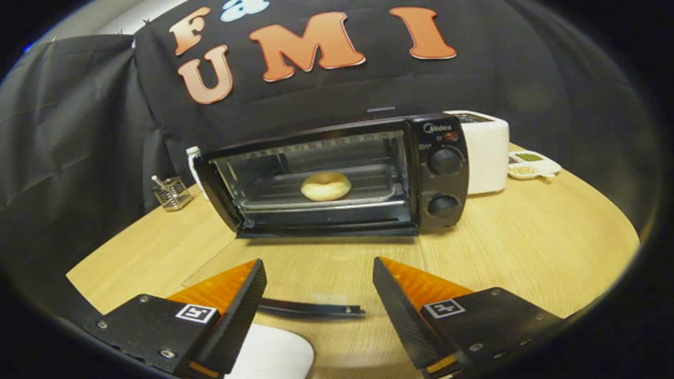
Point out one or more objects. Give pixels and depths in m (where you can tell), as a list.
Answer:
- white plate (271,363)
- wire holder (172,192)
- small dish (532,165)
- table (532,237)
- bagel (325,185): 0.324 m

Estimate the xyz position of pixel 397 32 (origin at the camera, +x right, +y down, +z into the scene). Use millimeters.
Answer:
(226, -614, 618)

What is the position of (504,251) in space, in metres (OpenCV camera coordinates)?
(0.207, 0.088, 0.224)

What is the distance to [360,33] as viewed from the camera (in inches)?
25.46

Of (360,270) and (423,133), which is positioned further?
(360,270)

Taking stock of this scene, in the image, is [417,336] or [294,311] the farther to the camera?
[294,311]

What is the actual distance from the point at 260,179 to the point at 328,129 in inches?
9.47

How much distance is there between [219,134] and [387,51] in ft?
2.915

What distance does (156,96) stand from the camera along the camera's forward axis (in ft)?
3.167

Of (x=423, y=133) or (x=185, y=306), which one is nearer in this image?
(x=185, y=306)

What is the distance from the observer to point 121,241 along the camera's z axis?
50.0 centimetres

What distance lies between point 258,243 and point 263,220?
6.2 cm

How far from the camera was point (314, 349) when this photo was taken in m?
0.180

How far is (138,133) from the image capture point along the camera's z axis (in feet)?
3.231

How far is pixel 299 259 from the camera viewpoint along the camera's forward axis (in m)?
0.331

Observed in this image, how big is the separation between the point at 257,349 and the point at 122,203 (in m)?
1.366

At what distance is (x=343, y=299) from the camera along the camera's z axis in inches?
9.51

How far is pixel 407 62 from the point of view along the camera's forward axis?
0.680 metres
